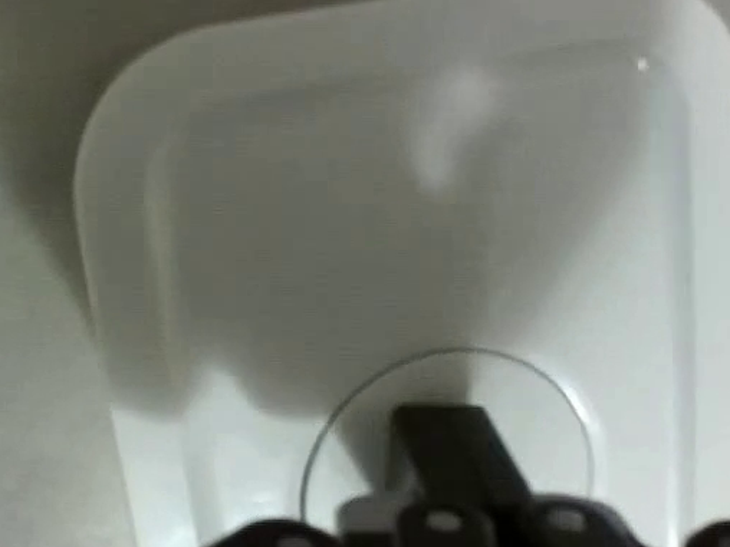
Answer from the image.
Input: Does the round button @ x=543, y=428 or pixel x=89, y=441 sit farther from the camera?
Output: pixel x=89, y=441
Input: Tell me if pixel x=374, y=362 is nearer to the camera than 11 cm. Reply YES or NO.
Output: NO
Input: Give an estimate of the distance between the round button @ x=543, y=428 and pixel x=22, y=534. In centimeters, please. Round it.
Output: around 21 cm
